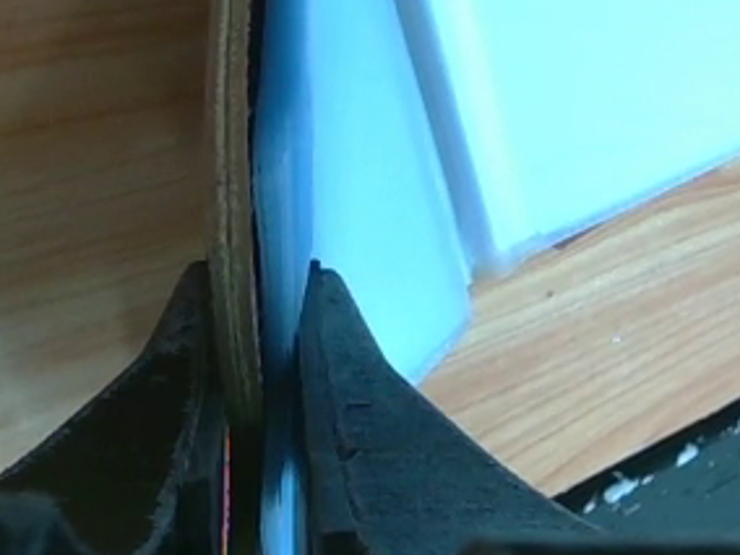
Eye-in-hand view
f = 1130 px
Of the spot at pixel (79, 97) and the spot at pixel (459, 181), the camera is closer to the spot at pixel (79, 97).
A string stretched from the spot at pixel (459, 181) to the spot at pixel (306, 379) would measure 7cm.
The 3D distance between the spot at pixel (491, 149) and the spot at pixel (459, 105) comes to 1cm.
